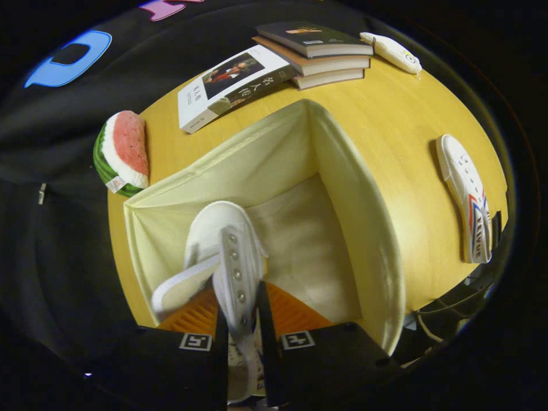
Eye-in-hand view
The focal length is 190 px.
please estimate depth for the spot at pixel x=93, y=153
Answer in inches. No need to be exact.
11
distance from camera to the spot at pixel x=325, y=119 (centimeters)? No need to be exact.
10
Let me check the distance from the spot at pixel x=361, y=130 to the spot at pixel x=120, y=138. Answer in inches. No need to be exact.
19
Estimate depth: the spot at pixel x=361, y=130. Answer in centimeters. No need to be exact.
27
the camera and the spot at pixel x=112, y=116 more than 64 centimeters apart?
no
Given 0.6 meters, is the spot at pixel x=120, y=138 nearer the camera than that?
yes
